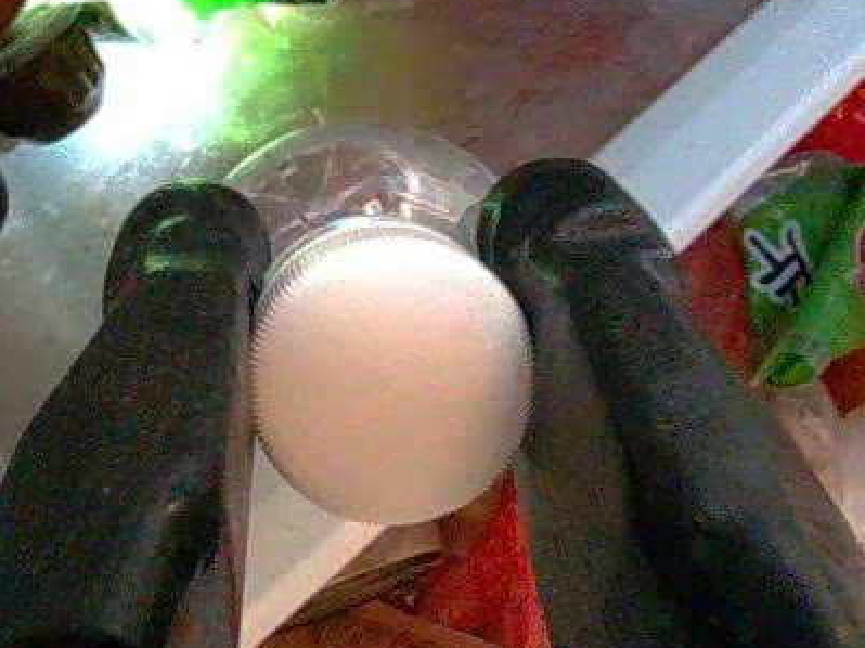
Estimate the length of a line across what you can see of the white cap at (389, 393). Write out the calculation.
Actual size ≈ 2.9 cm
Edge pixels: (382, 523), (399, 222)
Size in pixels = √((399 − 382)² + (523 − 222)²) = 301 px
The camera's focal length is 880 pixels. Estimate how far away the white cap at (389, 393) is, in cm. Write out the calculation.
Depth = focal length × actual size / size in pixels = 880 × 2.9 / 301 = 8.5 cm
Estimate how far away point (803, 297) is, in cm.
28.7
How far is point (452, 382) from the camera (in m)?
0.083
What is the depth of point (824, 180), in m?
0.292
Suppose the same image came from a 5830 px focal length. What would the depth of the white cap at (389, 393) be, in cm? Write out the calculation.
Depth = focal length × actual size / size in pixels = 5830 × 2.9 / 301 = 56.2 cm
